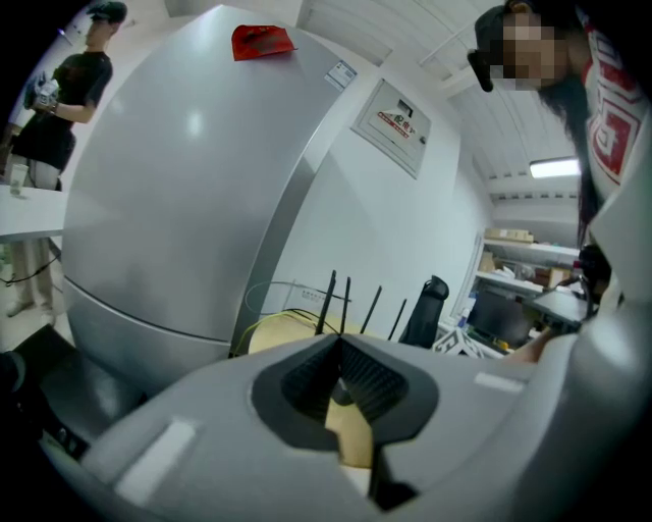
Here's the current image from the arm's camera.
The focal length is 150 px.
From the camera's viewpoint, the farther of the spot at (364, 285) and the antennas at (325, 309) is the spot at (364, 285).
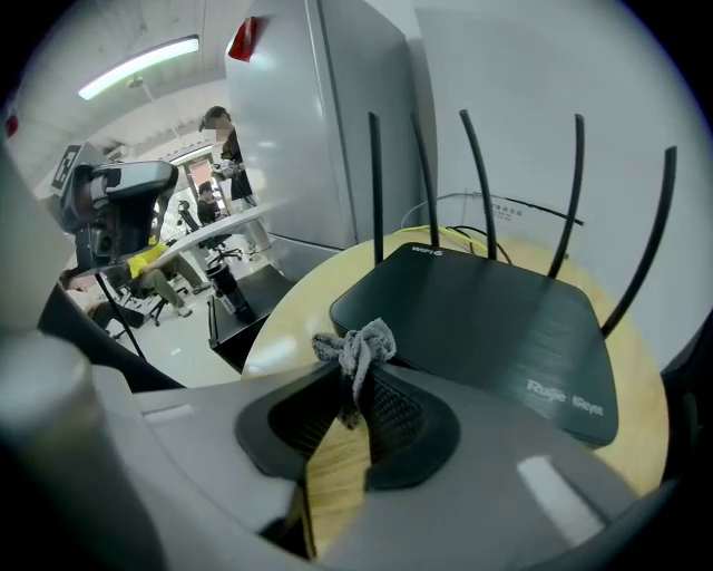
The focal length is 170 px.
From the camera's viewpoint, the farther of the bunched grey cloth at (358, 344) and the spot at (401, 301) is the spot at (401, 301).
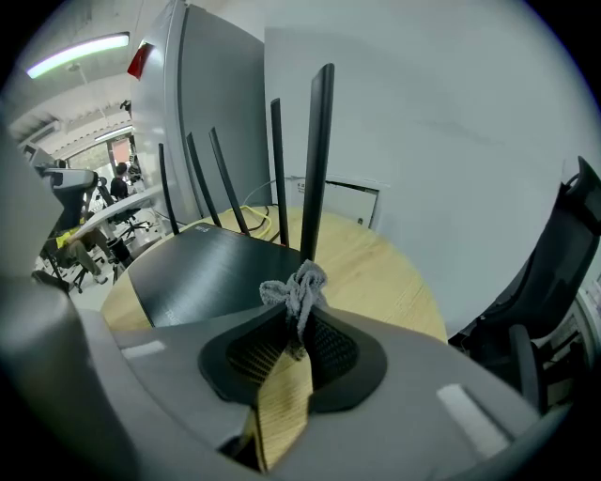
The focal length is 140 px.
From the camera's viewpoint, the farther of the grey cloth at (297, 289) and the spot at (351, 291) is the spot at (351, 291).
